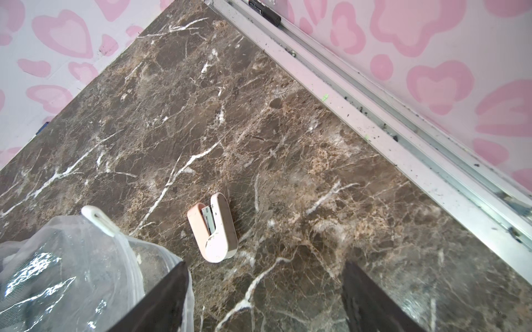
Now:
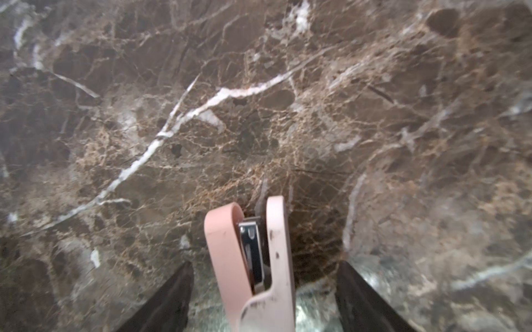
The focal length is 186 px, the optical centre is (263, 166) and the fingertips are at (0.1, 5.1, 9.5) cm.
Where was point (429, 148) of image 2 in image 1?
[282, 154]
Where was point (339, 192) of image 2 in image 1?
[249, 185]
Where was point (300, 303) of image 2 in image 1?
[241, 246]
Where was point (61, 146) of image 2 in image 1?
[120, 205]
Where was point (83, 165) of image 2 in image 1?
[131, 211]
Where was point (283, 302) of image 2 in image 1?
[221, 232]
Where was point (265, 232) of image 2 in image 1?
[211, 206]
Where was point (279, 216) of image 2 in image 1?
[215, 198]
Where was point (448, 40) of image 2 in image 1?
[279, 109]
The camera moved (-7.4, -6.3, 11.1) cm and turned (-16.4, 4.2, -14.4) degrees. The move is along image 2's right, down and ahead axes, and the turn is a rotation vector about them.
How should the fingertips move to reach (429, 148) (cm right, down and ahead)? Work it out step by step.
Same point in image 1: (282, 154)
Lens distortion: small
Without the rotation = (282, 154) rotated by (16.4, -4.2, 14.4) degrees = (279, 103)
Disparity in x = 279 - 429 = -150 px
Pixels from centre = 279 - 263 = 16 px
Depth = (focal length * move right - pixels from centre * move ahead) / disparity = (186 * (-7.4) - 16 * 11.1) / (-150) = (-1376.4 - 177.6) / (-150) = -1554 / (-150) = 10.4 cm
Right of the camera = (x - centre x) * depth / focal length = (429 - 263) * 10.4 / 186 = 9.3 cm
Down from the camera = (y - centre y) * depth / focal length = (148 - 166) * 10.4 / 186 = -1.0 cm
Offset = (right, down, depth) - fingertips = (9.3, -1.0, 10.4) - (0.1, 5.1, 9.5) = (9.2, -6.1, 0.9) cm
Between the fingers? no
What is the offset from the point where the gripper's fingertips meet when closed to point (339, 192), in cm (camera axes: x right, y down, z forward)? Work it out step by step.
Same point in image 1: (249, 185)
Lens distortion: small
Without the rotation = (249, 185) rotated by (16.4, -4.2, 14.4) degrees = (237, 126)
Disparity in x = 237 - 339 = -102 px
Pixels from centre = 237 - 263 = -26 px
Depth = (focal length * move right - pixels from centre * move ahead) / disparity = (186 * (-7.4) - (-26) * 11.1) / (-102) = (-1376.4 - (-288.6)) / (-102) = -1087.8 / (-102) = 10.7 cm
Right of the camera = (x - centre x) * depth / focal length = (339 - 263) * 10.7 / 186 = 4.4 cm
Down from the camera = (y - centre y) * depth / focal length = (192 - 166) * 10.7 / 186 = 1.5 cm
Offset = (right, down, depth) - fingertips = (4.4, 1.5, 10.7) - (0.1, 5.1, 9.5) = (4.3, -3.6, 1.2) cm
Between the fingers? no
